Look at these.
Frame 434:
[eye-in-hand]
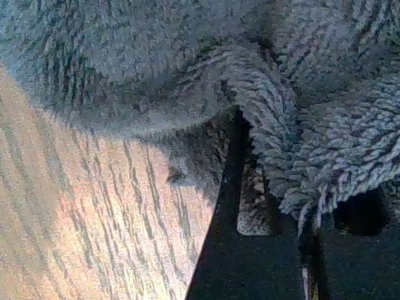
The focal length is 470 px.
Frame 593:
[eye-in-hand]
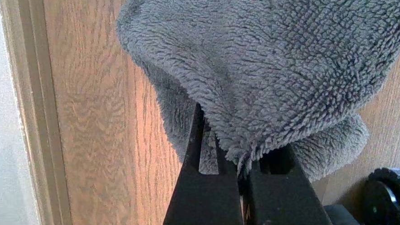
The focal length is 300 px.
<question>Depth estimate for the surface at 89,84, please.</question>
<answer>roughly 48.3 cm</answer>
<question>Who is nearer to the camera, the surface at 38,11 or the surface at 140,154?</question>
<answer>the surface at 38,11</answer>
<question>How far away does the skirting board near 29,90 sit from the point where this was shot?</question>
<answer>roughly 42.3 cm</answer>
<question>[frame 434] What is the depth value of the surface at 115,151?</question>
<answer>roughly 14.1 cm</answer>
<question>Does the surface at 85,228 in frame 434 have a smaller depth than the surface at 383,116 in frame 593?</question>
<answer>yes</answer>
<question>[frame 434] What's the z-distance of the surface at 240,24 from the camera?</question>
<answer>roughly 11.6 cm</answer>
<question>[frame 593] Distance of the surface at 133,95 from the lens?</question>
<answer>roughly 49.1 cm</answer>
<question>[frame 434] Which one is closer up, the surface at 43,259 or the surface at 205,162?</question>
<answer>the surface at 205,162</answer>
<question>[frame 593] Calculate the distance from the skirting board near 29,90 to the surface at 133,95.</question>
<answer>roughly 15.0 cm</answer>
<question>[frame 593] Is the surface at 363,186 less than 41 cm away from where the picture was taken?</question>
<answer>no</answer>
